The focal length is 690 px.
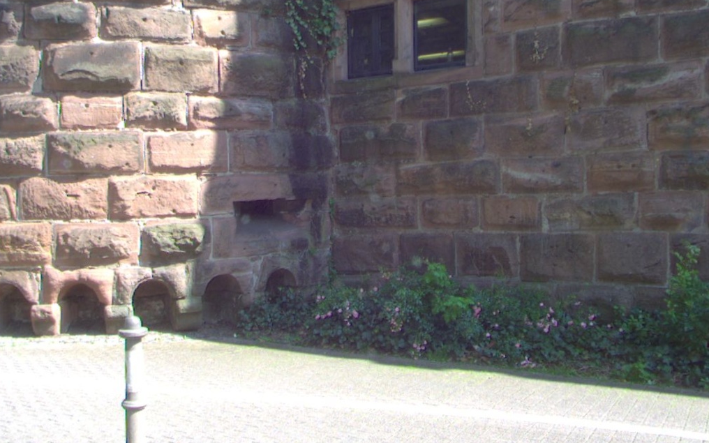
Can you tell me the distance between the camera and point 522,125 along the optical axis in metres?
7.07

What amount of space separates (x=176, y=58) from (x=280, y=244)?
7.20 feet

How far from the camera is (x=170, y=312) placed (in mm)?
7337

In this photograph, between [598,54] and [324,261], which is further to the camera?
[324,261]

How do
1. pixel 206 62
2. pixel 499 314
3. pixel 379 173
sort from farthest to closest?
pixel 379 173, pixel 206 62, pixel 499 314

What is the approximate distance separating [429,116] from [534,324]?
7.95 ft

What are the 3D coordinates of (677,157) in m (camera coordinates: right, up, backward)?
(2.95, 0.57, -6.47)

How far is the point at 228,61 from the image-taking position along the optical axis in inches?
282

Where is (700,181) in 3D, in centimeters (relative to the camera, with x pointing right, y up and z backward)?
(311, 35, -637)

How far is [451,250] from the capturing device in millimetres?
7465

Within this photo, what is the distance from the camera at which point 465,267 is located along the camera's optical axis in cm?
739

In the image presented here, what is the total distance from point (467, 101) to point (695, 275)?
9.11ft

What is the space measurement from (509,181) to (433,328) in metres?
1.78

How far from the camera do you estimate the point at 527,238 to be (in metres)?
7.10

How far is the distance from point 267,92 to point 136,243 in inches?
82.2

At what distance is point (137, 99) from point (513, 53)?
12.6 feet

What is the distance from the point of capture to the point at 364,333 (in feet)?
21.6

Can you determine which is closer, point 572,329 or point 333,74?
point 572,329

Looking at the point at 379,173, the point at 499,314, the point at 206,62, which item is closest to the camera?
the point at 499,314

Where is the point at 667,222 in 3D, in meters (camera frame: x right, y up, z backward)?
(2.86, -0.01, -6.46)

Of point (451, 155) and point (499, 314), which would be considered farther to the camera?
point (451, 155)

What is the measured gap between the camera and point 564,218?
22.7 feet

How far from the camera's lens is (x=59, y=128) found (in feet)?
21.7
